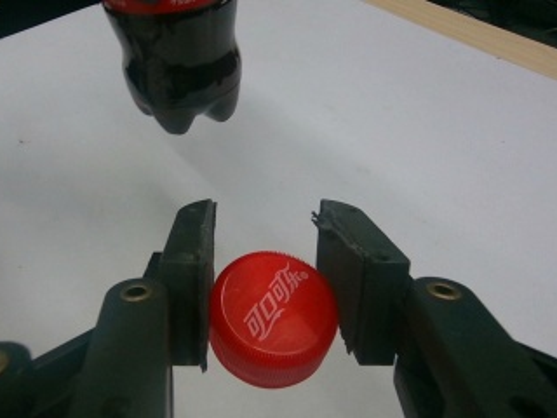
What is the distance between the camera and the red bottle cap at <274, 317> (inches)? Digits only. 3.1
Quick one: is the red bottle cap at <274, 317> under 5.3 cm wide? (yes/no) Yes.
